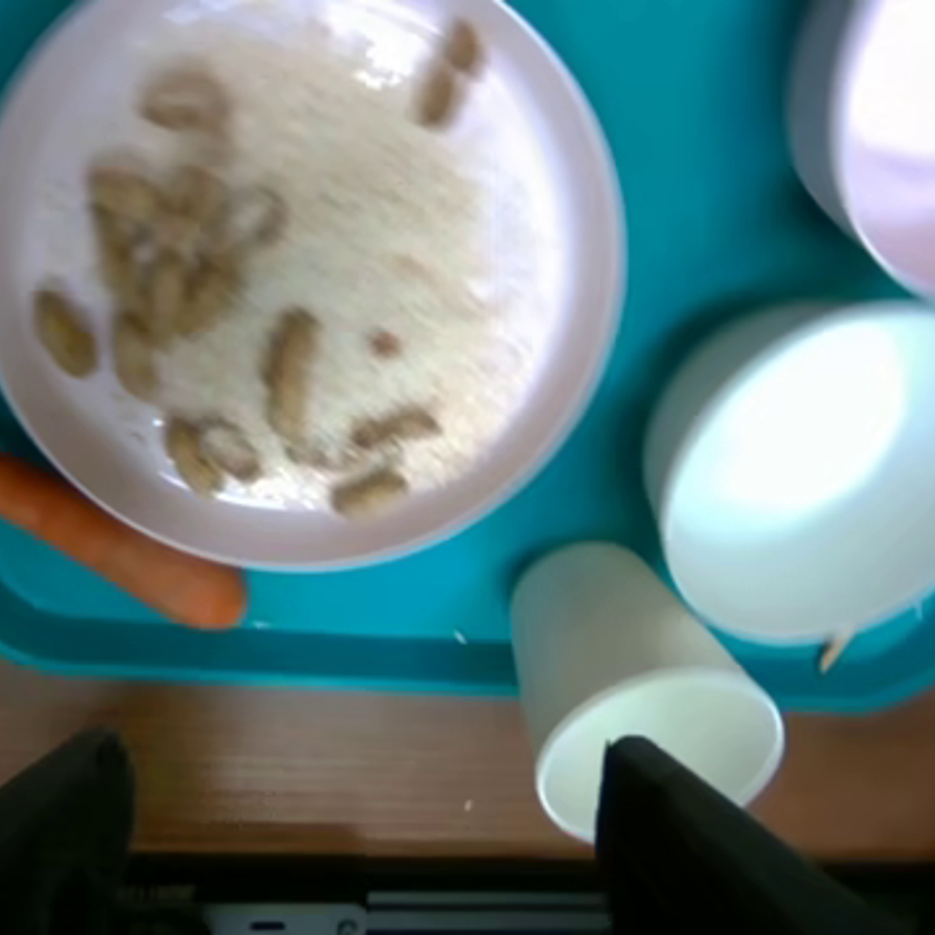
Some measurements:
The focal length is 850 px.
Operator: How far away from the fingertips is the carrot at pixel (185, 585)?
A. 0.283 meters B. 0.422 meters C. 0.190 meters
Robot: C. 0.190 meters
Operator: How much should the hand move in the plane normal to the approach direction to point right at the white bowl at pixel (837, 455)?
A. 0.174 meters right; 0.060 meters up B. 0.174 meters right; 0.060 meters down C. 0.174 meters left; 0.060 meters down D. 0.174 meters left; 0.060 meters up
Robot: B. 0.174 meters right; 0.060 meters down
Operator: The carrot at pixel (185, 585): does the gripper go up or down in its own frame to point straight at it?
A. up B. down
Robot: B. down
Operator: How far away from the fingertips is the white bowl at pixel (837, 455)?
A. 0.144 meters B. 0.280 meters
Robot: B. 0.280 meters
